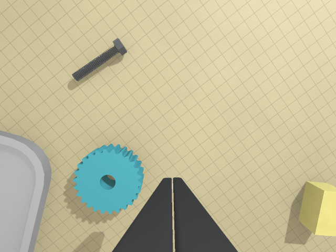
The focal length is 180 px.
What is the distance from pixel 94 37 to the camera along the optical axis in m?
0.167

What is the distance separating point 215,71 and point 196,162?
0.294 ft

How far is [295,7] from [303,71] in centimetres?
5.9

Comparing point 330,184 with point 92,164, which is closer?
point 92,164

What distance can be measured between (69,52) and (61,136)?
0.078 m

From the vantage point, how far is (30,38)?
0.543 feet

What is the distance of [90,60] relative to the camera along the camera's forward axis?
169 mm

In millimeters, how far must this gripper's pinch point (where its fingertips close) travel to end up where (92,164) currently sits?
85

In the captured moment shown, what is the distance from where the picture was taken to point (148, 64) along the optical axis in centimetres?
17.2

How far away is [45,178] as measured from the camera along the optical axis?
6.80 inches

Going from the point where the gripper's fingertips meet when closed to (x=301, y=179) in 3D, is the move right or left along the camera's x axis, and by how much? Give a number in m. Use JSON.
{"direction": "right", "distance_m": 0.135}

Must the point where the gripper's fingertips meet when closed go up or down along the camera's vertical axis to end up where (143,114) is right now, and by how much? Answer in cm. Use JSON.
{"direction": "up", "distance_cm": 4.3}

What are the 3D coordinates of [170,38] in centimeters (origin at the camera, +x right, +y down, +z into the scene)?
(0.3, -8.0, 16.9)

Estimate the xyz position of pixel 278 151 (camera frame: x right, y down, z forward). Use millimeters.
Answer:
(111, 25, 186)

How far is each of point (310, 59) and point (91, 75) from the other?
0.208 metres

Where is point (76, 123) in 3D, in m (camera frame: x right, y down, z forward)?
(-0.087, -0.002, 0.176)

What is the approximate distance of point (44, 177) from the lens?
0.558ft

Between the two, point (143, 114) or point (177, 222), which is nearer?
point (177, 222)

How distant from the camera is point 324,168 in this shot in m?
0.190

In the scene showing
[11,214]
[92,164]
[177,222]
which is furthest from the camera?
[11,214]

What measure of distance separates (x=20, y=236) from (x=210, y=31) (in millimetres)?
271

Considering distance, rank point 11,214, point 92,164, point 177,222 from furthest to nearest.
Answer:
point 11,214
point 92,164
point 177,222

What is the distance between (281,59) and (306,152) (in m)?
0.096

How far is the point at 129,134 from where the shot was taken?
0.179m

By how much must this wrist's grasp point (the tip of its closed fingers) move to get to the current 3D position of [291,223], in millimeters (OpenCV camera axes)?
(128, 72, 88)

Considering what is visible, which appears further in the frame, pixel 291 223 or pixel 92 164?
pixel 291 223

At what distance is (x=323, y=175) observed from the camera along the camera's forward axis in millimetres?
191
